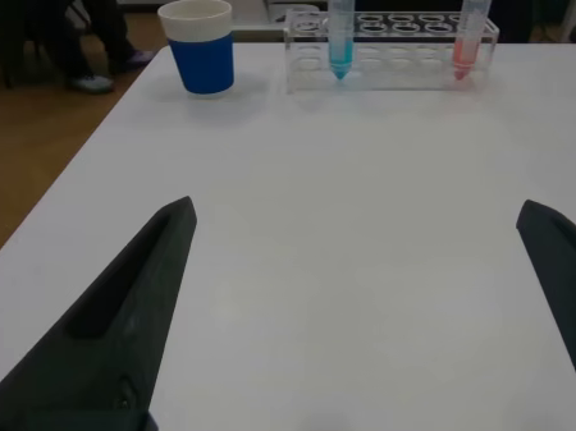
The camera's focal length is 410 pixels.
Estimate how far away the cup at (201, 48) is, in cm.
43.7
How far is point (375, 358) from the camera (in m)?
0.240
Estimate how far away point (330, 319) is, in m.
0.260
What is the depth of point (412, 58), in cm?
48.5
